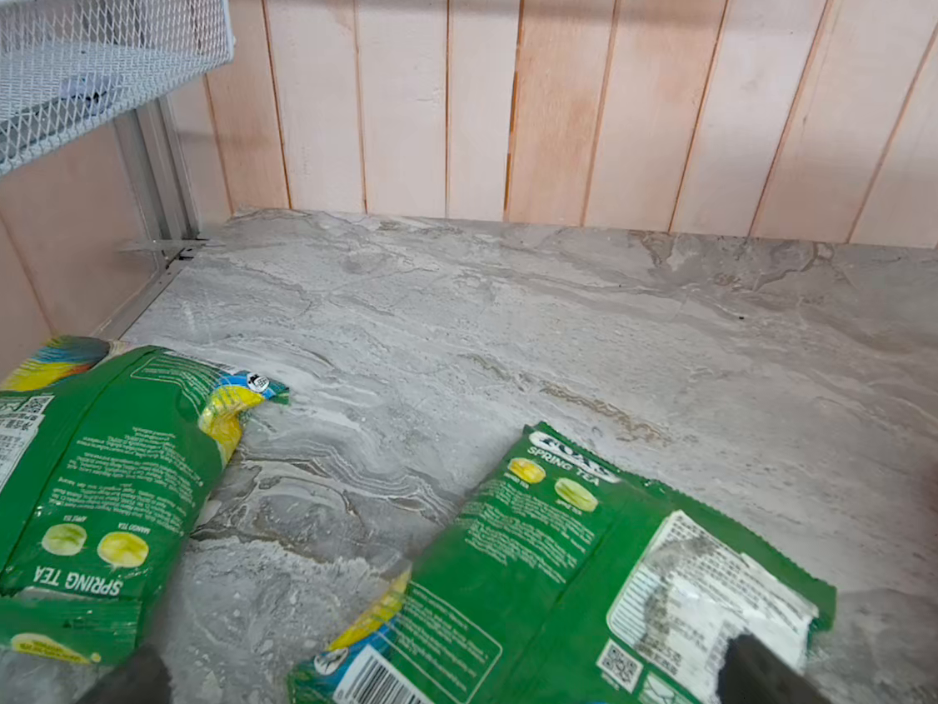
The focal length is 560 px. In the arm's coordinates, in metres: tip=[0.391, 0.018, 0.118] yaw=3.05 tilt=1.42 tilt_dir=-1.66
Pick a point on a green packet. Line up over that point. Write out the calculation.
Green packet: at (17, 546)
Spot straight below the gripper: below the image
Gap right in the image ≈ -0.154 m
Gap up in the image ≈ 0.082 m
Image right, in the arm's axes = (cos(yaw), sin(yaw)) = (cos(3.05), sin(3.05)) = (-0.996, 0.091)
Image up, in the arm's axes = (-sin(yaw), cos(yaw)) = (-0.091, -0.996)
Move = gap right × image right + gap up × image up = -0.154 × (-0.996, 0.091) + 0.082 × (-0.091, -0.996) = (0.146, -0.096) m
Goal = tip + move = (0.391, 0.018) + (0.146, -0.096) = (0.537, -0.078) m
Length of the move = √(0.146² + (-0.096)²) = 0.175 m
Lined up to begin with (within 0.02 m)? 0.175 ≥ 0.02, so no
